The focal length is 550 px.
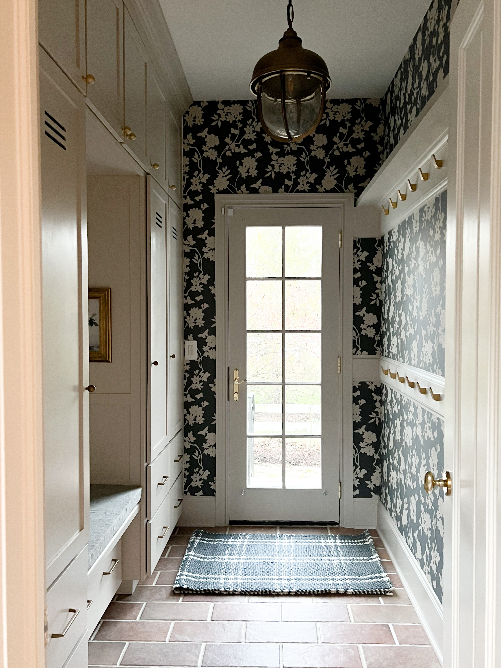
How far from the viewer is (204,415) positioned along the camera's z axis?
3731 millimetres

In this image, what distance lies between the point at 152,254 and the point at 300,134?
113 cm

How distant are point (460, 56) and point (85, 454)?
150 centimetres

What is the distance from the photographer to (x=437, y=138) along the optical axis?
2.06m

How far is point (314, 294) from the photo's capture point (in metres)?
3.69

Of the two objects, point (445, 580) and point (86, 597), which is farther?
point (86, 597)

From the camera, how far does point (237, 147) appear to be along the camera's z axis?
12.1 feet

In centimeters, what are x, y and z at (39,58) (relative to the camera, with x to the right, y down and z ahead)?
(-52, -67, 135)

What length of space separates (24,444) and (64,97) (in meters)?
1.18

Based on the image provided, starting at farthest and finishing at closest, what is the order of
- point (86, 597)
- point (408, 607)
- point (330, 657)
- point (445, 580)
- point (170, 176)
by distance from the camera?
1. point (170, 176)
2. point (408, 607)
3. point (330, 657)
4. point (86, 597)
5. point (445, 580)

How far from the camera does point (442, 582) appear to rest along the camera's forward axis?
6.94 feet

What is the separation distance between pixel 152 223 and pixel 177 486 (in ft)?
5.56

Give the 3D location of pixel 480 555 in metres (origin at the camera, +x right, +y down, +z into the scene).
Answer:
(0.42, 0.41, 0.99)

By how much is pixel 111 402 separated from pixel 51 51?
5.52 feet

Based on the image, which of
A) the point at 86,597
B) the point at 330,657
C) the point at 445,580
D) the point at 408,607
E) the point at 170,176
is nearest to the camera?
the point at 445,580

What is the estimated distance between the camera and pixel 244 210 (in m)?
3.70

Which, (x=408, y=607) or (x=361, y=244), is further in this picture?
(x=361, y=244)

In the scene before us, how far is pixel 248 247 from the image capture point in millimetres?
3713

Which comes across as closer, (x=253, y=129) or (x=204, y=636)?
(x=204, y=636)

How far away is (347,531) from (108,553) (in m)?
1.84

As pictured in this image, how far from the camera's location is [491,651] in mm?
924

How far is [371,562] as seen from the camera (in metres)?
3.10

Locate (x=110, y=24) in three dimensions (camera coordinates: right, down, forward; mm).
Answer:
(-513, -1133, 2024)
